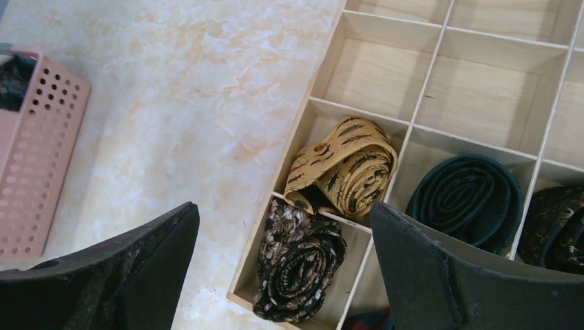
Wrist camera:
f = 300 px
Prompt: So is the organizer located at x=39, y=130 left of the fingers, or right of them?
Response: Left

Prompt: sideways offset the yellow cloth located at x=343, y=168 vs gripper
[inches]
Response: Right by 2.1 inches

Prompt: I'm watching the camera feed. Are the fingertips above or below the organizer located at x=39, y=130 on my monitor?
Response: Below

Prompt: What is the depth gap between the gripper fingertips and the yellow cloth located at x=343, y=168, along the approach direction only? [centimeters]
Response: 10.0 centimeters

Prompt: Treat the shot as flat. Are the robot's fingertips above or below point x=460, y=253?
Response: Above

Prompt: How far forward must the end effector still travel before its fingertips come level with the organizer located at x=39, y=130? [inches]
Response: 8.2 inches

